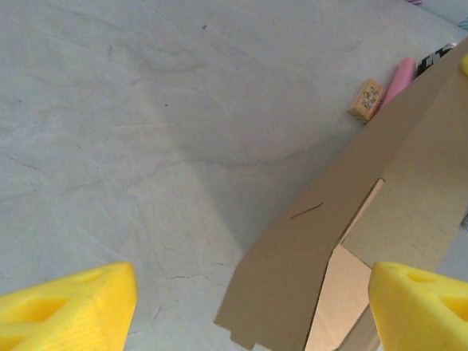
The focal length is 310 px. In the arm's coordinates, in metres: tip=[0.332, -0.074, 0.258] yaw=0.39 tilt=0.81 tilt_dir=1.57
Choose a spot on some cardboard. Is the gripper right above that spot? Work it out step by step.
Cardboard: at (391, 199)
Going straight down, the gripper lands at: (163, 259)
Error right in the picture ≈ 0.083 m
Error up in the picture ≈ 0.032 m
Picture right, in the arm's axes = (cos(yaw), sin(yaw)) = (cos(0.39), sin(0.39)) = (0.925, 0.380)
Picture up, in the arm's axes = (-sin(yaw), cos(yaw)) = (-0.380, 0.925)
Move = error right × picture right + error up × picture up = 0.083 × (0.925, 0.380) + 0.032 × (-0.380, 0.925) = (0.065, 0.061) m
New position = tip + move = (0.332, -0.074) + (0.065, 0.061) = (0.397, -0.013) m
Distance to move = √(0.065² + 0.061²) = 0.089 m
Lined up (within 0.02 m)? 0.089 ≥ 0.02, so no
